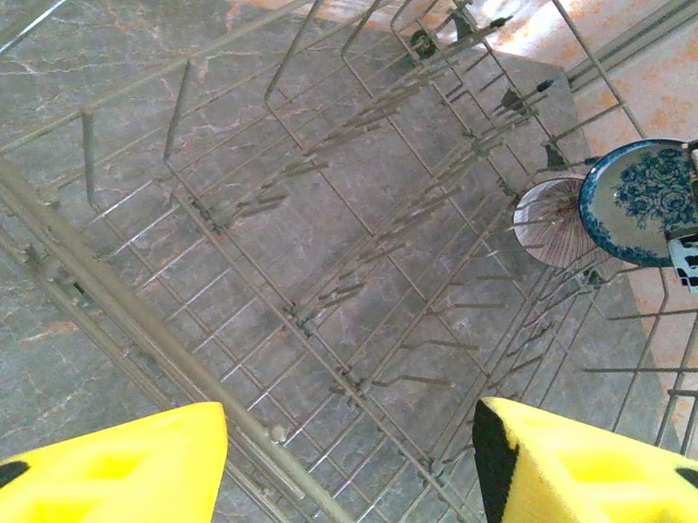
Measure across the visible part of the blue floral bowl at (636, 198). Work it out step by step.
True size: about 11.3 cm
Edge pixels: (638, 142), (638, 265)
Size in the image = 265 - 142 = 123 px
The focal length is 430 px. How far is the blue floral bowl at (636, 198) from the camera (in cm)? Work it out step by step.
Depth = focal length * true size / size in the image = 430 * 11.3 / 123 = 39.5 cm
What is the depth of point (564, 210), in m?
0.503
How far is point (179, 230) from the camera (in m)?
0.361
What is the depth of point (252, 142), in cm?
41.1
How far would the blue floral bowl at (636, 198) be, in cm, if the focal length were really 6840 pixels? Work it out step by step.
Depth = focal length * true size / size in the image = 6840 * 11.3 / 123 = 628.4 cm
